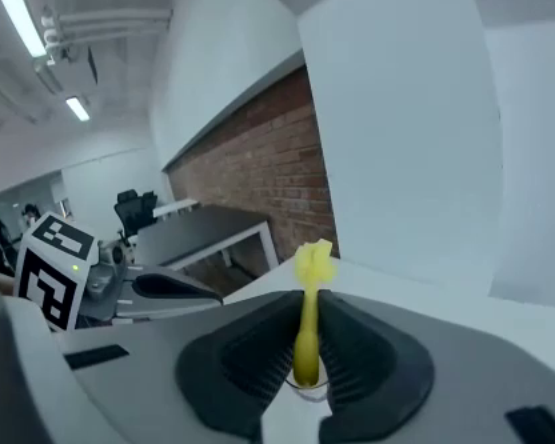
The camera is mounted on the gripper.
depth offset the spot at 326,60 relative to the spot at 482,88: 0.204 m.
the spot at 482,88–the spot at 258,68 distance: 0.732 m.
the spot at 410,215–the spot at 275,112 distance: 0.761 m.
